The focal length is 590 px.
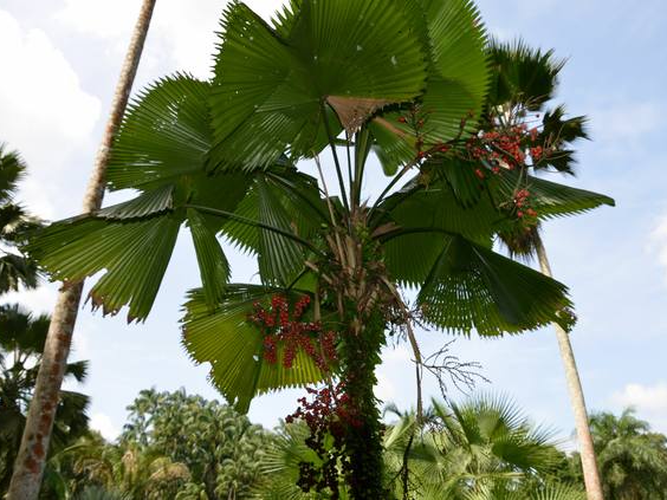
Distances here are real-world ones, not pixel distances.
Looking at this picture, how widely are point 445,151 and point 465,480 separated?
5.35 meters

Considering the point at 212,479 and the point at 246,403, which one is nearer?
the point at 246,403

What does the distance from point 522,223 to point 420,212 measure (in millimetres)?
1234

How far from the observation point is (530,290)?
501 cm

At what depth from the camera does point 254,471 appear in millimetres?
39107

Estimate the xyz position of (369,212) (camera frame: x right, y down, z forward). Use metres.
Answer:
(0.28, -0.29, 4.47)

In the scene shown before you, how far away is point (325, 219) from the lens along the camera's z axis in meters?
4.55

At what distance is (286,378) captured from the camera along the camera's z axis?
5.75 metres

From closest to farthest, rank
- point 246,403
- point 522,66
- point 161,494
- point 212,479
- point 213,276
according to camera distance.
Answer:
point 213,276, point 246,403, point 522,66, point 161,494, point 212,479

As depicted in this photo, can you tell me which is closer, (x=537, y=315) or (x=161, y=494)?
(x=537, y=315)

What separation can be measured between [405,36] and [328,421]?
2388 mm

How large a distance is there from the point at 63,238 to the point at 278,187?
206 centimetres

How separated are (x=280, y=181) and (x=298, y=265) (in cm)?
77

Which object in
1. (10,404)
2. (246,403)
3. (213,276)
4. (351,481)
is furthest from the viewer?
(10,404)

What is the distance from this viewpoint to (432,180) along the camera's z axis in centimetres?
511

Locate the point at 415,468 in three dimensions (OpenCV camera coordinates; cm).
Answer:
(116, 308, 824)

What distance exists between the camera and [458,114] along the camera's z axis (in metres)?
4.77

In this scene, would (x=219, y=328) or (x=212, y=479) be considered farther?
(x=212, y=479)

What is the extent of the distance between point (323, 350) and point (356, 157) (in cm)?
165

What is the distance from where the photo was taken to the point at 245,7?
345 centimetres

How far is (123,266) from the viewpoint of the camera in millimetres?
4221

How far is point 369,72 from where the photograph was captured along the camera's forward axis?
380cm

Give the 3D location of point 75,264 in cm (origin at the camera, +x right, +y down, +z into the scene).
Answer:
(-177, 10, 408)
